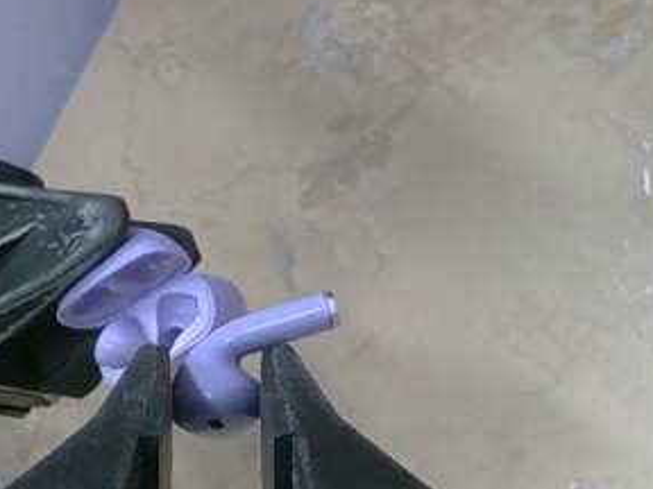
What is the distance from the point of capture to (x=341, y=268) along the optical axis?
0.42 metres

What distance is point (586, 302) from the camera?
0.33 m

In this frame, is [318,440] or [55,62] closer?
[318,440]

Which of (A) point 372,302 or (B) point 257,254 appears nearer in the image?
(A) point 372,302

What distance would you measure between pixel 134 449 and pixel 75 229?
0.17 metres

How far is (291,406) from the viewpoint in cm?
10.9

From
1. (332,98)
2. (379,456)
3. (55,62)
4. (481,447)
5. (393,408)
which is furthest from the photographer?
(55,62)

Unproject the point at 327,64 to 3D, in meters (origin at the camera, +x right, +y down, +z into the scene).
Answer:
(0.000, -0.092, 0.460)

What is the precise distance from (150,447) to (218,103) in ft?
1.43

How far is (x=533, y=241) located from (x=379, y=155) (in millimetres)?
95

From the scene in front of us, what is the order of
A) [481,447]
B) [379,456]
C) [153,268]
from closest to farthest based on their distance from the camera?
[379,456] → [153,268] → [481,447]

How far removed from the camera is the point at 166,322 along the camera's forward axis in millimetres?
257

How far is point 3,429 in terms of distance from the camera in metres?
0.59

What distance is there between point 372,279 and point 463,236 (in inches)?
1.90

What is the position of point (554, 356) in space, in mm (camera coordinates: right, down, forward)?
(81, 41, 332)

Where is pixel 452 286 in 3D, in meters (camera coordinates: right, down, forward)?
(0.050, 0.017, 0.371)

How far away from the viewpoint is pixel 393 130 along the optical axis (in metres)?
0.42

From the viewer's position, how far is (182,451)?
45.8 centimetres

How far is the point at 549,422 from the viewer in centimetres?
32.7

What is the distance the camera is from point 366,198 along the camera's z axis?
1.365 feet

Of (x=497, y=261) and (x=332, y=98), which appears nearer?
(x=497, y=261)

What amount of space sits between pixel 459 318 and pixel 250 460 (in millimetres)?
129

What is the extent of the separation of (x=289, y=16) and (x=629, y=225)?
0.24 meters
